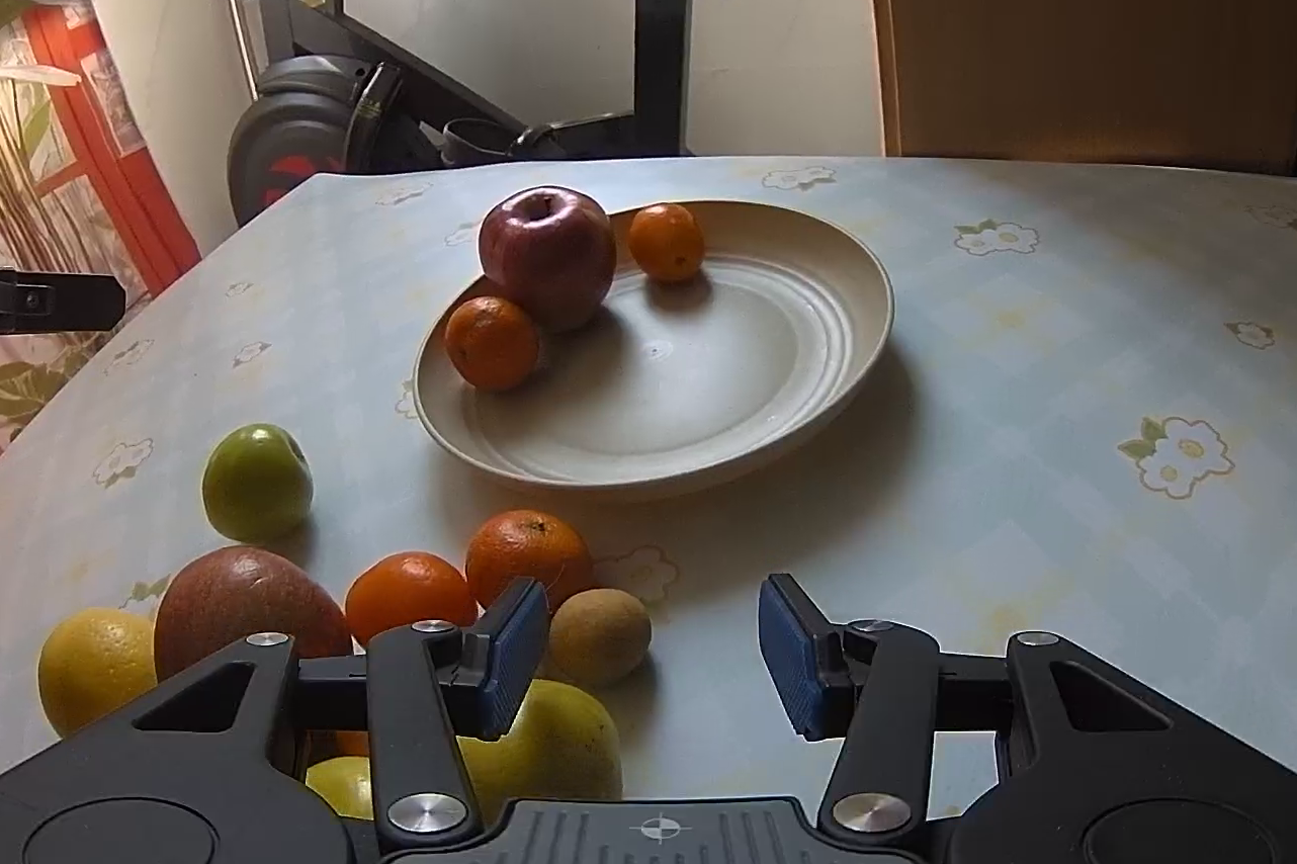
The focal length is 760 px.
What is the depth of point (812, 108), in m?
1.058
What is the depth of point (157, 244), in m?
0.803
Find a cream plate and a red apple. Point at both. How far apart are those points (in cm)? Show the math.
Cream plate: at (688, 385), depth: about 29.7 cm
Red apple: at (547, 248), depth: about 30.7 cm
Difference across the image: about 8.2 cm
Depth difference = 30.7 - 29.7 = 1.0 cm
Straight-line distance = sqrt(difference across the image^2 + depth difference^2) = sqrt(8.2^2 + 1.0^2) = 8.3 cm
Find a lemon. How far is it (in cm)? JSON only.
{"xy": [98, 655], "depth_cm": 18.0}
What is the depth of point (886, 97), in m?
0.464
